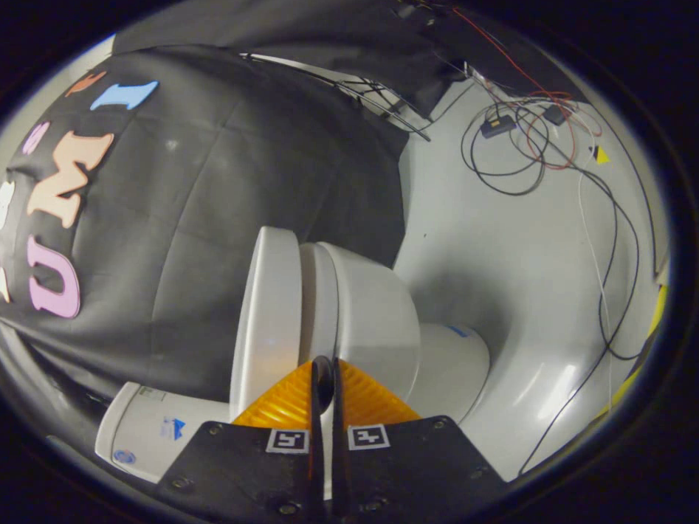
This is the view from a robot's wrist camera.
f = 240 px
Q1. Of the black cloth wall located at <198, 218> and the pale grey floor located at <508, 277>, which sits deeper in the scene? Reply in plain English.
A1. It's the black cloth wall.

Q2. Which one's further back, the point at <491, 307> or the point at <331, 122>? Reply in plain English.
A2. I'd go with the point at <331, 122>.

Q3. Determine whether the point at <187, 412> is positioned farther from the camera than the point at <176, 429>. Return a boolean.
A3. True

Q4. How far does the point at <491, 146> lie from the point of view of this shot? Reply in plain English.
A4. 53.9 cm or so.

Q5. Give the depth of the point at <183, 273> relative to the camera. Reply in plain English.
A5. Close to 56.6 cm.

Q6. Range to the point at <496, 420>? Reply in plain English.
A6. About 27.3 cm.

